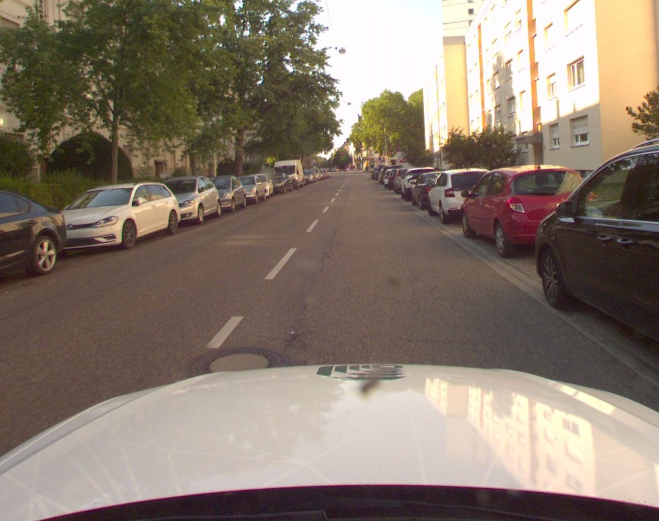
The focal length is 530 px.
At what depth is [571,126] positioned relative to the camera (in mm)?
25280

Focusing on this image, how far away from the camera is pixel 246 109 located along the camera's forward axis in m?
45.0

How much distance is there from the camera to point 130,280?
321 inches

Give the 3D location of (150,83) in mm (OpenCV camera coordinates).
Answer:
(-8263, -8018, 23623)

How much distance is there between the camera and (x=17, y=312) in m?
6.73

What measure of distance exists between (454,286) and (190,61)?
57.2 ft

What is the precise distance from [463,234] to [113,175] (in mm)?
16080

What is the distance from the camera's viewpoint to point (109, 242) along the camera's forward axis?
1124 cm

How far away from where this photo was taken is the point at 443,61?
57.1m

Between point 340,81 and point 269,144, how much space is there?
1932 centimetres

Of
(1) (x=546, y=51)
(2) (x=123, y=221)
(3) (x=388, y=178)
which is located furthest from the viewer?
(3) (x=388, y=178)

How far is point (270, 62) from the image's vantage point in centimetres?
3910

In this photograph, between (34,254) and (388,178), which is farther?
(388,178)

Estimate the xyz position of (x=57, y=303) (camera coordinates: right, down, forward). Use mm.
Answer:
(-3498, 501, 7163)

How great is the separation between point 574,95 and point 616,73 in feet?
10.5

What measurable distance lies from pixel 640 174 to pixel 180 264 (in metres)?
7.54

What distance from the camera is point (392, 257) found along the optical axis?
953 cm

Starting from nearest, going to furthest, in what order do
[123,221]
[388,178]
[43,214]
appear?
[43,214], [123,221], [388,178]

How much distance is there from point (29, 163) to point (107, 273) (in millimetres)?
14380

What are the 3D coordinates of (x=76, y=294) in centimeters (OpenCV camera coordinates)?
(-344, 41, 753)

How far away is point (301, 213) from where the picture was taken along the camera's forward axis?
778 inches

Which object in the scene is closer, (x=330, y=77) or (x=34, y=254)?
(x=34, y=254)
